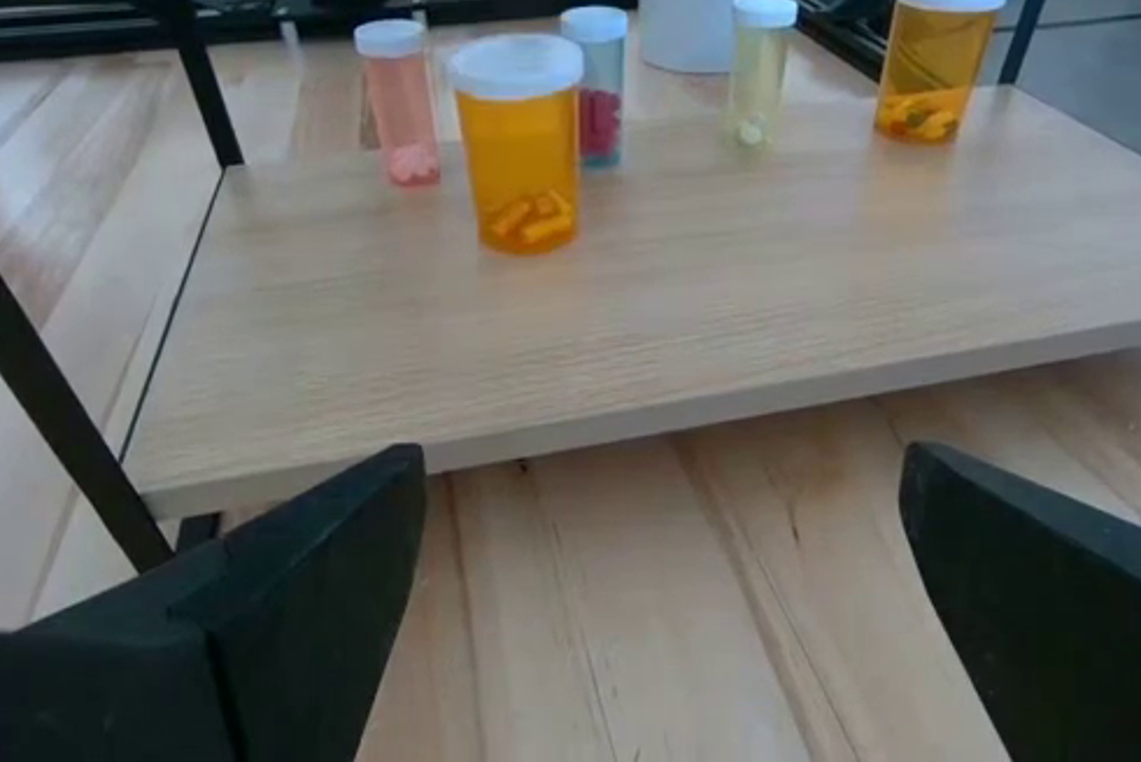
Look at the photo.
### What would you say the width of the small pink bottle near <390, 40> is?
About 0.024 m across.

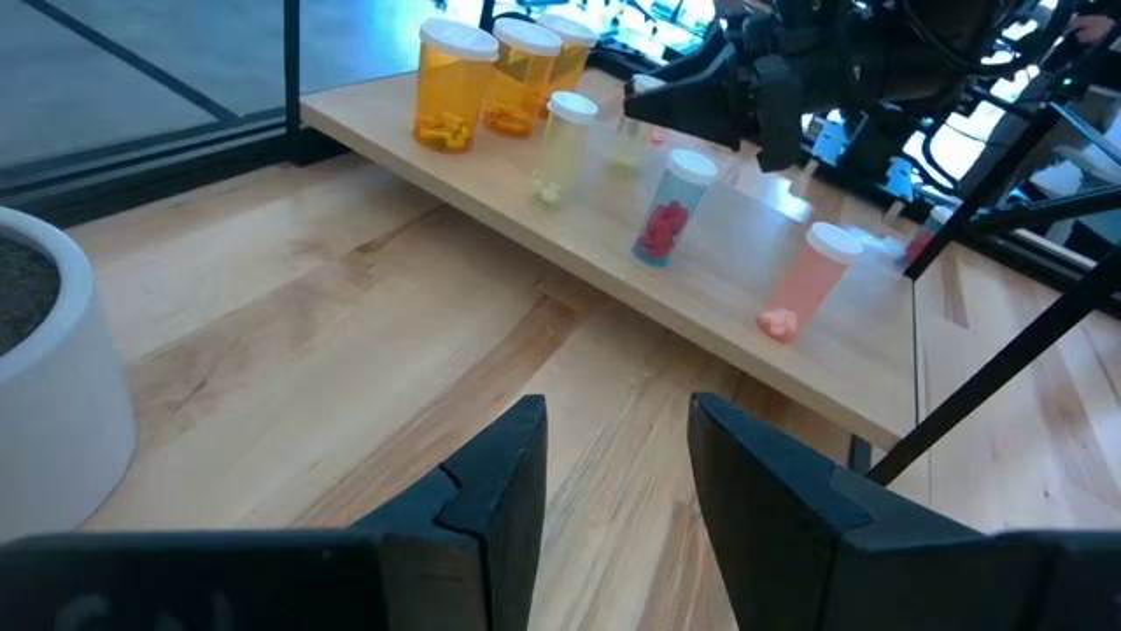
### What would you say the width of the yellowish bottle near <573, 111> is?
About 0.023 m across.

